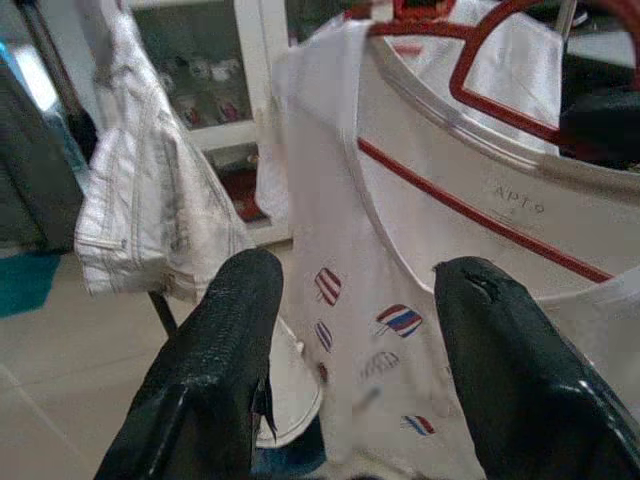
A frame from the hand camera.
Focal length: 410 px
### I need the depth offset of point x=483, y=224 relative to point x=224, y=358, please. Give it in centimetres. Just the number.
19.6

### I need the depth offset of point x=190, y=69 relative to point x=104, y=277, please. Give it in centimetres. Just the number.
54.8

### I need the depth offset of point x=177, y=181 relative to point x=459, y=151, please. Give it in centimetres. Just the number.
16.3

### Camera distance of point x=296, y=129 (centimetres)? Just the number.
32.6

### I'd like to know the distance between point x=177, y=181 and point x=296, y=129. Give it in centimetres. Just the number.
15.9

